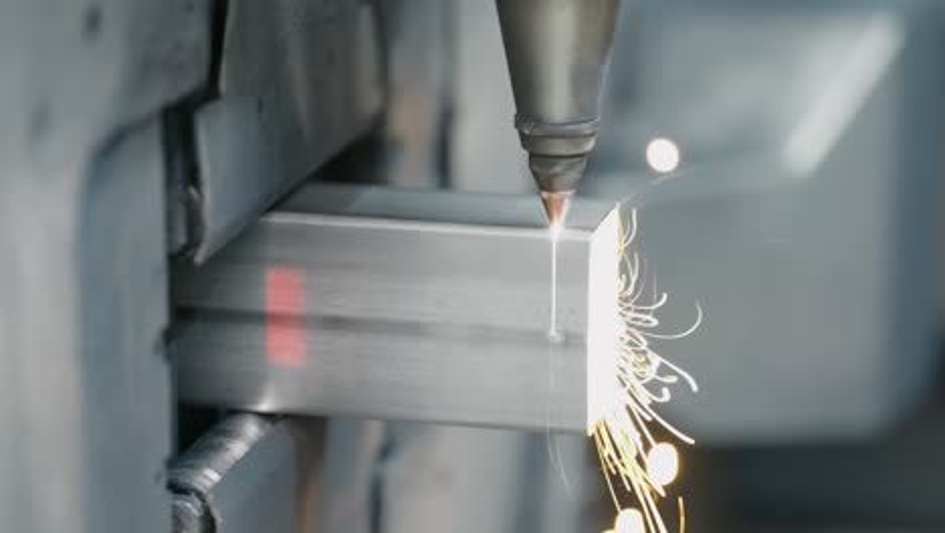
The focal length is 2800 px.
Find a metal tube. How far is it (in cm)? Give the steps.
Location: (396, 311)
Edge pixels: (182, 315), (586, 307)
Apparent span = √((586 − 182)² + (315 − 307)²) = 404 px
Real span ≈ 20.0 cm
Distance from the camera = focal length × real span ÷ apparent span = 2800 × 20.0 ÷ 404 = 138.6 cm
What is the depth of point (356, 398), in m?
1.401
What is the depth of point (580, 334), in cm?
136.6
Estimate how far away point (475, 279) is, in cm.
137.2
